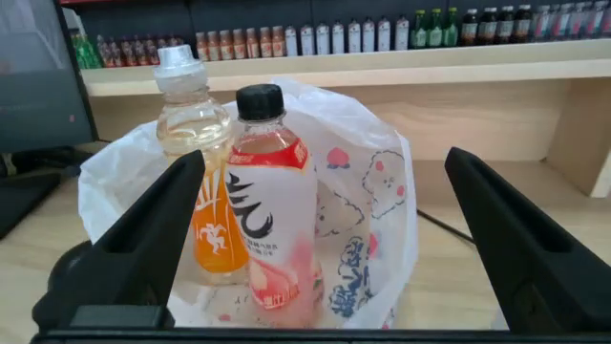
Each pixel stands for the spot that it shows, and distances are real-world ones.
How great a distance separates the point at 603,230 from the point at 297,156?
0.389 metres

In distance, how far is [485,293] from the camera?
293 millimetres

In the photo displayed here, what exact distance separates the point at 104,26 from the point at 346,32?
57.05 inches

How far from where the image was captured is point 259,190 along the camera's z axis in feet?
0.638

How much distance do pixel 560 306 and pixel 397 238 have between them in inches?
8.12

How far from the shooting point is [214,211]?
28.5cm

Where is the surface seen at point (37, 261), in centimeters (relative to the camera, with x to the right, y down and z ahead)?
(-32.6, 11.1, 38.6)

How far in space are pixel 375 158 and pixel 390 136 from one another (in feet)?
0.097

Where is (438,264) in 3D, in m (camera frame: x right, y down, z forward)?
(0.146, 0.099, 0.330)

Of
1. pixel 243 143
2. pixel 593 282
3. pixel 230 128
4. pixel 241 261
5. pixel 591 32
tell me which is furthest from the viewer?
pixel 591 32

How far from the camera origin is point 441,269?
1.062ft

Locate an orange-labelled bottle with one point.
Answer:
(206, 183)

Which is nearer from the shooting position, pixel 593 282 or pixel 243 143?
pixel 593 282

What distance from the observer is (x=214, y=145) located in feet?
0.841

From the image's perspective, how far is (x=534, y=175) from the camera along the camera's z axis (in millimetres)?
456

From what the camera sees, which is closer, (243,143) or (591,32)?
(243,143)

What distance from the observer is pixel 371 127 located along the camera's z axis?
31.8cm

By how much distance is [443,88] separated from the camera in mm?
466

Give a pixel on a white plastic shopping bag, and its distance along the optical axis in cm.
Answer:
[383, 191], 31.0 cm

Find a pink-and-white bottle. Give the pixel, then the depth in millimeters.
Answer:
(272, 220), 203 millimeters
